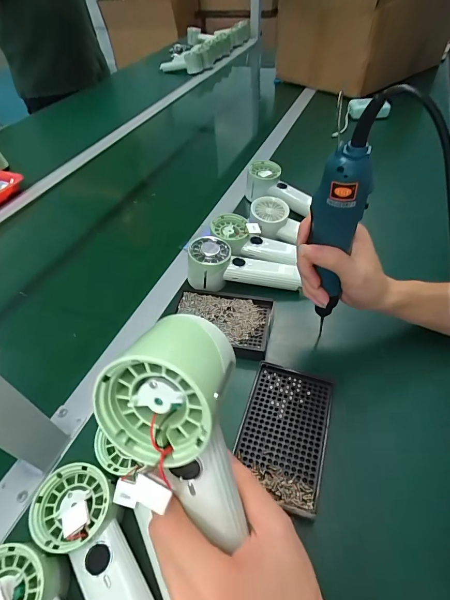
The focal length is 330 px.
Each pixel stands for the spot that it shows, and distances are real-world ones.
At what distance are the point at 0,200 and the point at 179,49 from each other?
3.673 feet

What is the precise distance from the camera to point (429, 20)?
897 mm

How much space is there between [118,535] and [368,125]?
1.252 feet

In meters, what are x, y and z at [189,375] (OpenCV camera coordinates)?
(-0.017, 0.035, 0.154)

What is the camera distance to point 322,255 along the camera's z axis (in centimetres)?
31.1

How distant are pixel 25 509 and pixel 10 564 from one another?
0.260ft

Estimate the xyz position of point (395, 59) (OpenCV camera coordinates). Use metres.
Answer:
(0.488, -0.690, 0.940)

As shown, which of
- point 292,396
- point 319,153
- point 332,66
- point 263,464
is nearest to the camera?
point 263,464

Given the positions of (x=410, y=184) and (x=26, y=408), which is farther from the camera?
(x=410, y=184)

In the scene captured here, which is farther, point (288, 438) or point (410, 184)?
point (410, 184)

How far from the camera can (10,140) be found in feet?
5.611

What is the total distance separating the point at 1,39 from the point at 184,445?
1612 mm

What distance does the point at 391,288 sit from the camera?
14.09 inches

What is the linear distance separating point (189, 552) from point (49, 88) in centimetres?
169.6

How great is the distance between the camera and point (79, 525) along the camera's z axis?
267mm

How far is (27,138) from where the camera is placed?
172.0 cm

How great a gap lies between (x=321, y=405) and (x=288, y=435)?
52mm

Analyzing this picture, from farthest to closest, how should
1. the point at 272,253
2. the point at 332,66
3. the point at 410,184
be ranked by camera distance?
the point at 332,66 > the point at 410,184 > the point at 272,253

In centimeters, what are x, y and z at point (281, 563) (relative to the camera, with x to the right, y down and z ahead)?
(3.4, 15.9, 19.9)

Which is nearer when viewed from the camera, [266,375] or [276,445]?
[276,445]

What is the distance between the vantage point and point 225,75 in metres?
1.268

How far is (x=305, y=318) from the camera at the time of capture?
0.490m

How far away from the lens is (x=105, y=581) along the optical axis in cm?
25.7
